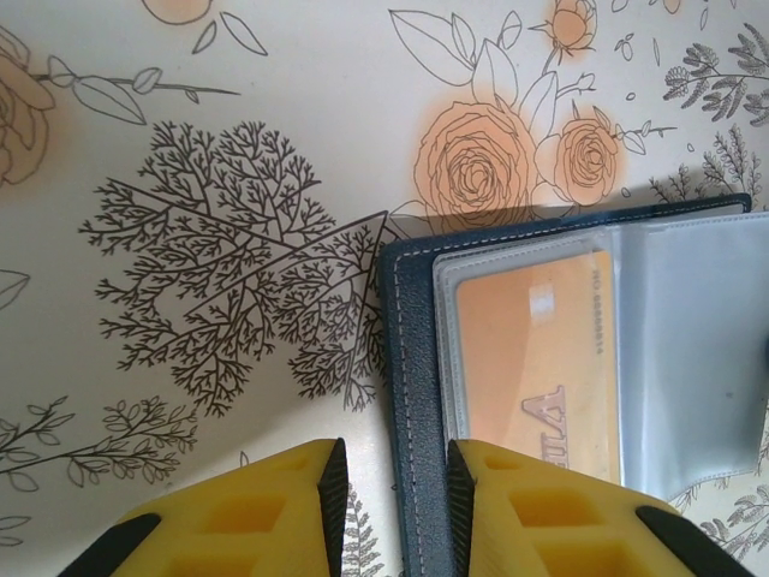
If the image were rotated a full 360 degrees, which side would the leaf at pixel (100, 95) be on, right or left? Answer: left
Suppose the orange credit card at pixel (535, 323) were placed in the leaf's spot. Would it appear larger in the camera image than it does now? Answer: yes
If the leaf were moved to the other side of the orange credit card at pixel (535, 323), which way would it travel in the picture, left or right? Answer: right
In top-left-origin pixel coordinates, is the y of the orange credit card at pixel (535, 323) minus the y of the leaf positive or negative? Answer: positive
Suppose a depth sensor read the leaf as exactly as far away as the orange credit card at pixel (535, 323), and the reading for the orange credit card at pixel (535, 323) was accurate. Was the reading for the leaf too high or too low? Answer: too high
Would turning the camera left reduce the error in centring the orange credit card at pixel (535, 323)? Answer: no
